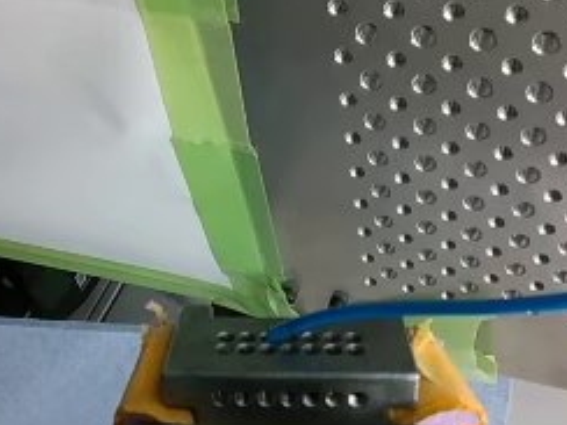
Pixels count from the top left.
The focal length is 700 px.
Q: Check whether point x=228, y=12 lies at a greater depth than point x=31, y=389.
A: No.
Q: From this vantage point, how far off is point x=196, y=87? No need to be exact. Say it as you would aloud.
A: Three hundred five millimetres.
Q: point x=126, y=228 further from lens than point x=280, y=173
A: Yes.
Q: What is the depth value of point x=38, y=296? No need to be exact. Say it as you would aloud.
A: Nine hundred twenty-eight millimetres.
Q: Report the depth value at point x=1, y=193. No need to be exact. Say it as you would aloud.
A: Four hundred forty-three millimetres.
